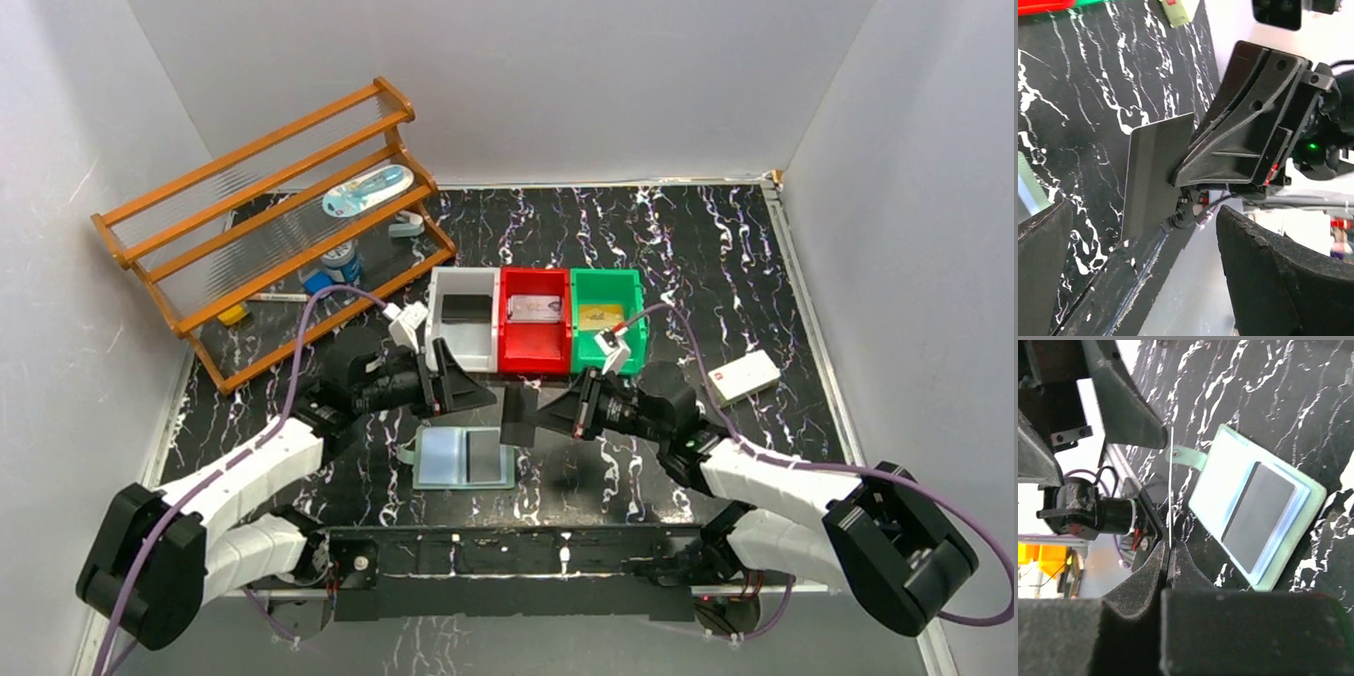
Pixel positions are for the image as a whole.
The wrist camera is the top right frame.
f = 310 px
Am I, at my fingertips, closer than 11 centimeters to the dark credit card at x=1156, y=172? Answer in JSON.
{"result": true}

